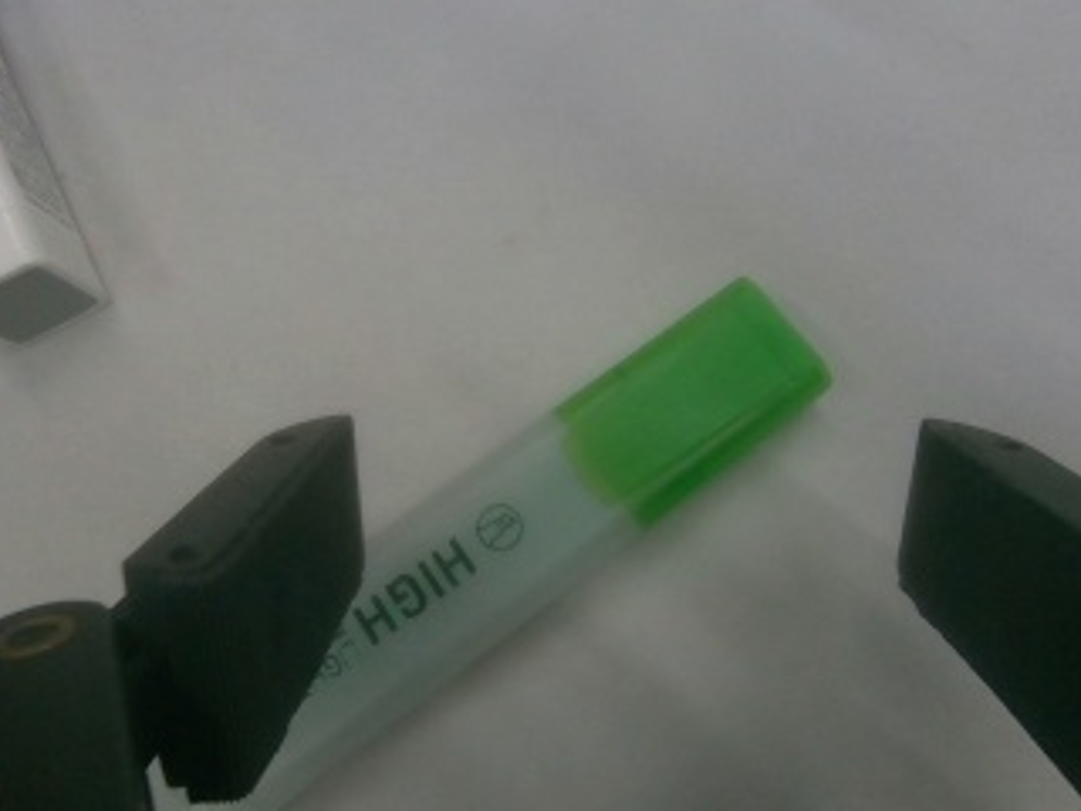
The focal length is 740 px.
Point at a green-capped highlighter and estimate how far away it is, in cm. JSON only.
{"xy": [498, 545], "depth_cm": 11.1}
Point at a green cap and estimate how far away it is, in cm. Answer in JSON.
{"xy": [697, 397], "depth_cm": 11.5}
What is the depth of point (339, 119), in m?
0.148
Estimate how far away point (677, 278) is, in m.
0.135
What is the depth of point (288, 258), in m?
0.141
